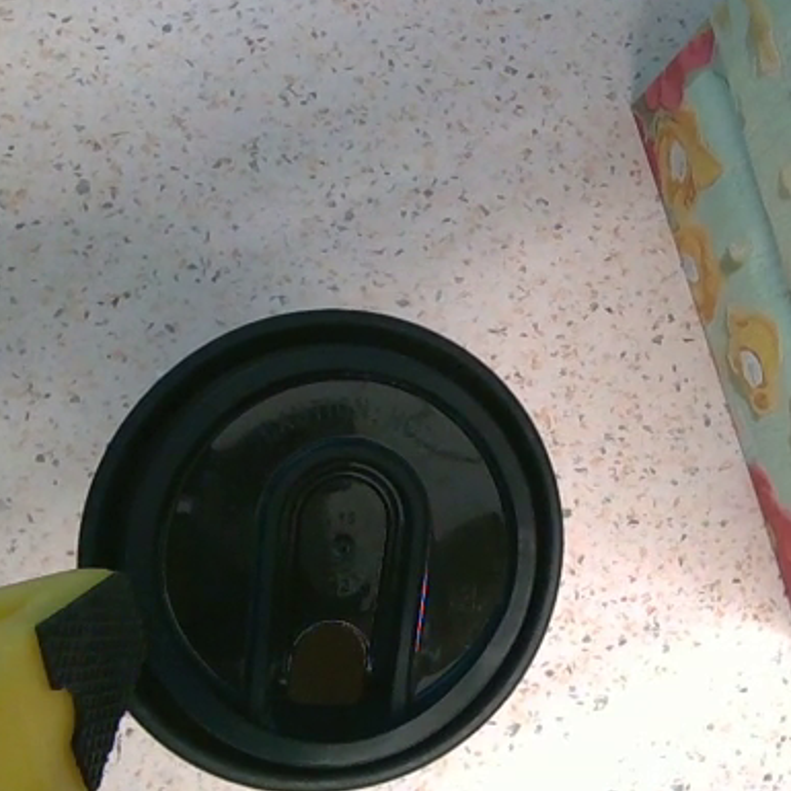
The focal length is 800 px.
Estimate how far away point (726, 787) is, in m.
0.27
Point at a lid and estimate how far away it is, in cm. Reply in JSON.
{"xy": [325, 506], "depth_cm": 14.2}
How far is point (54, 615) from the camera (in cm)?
7.8
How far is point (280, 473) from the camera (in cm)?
13.9
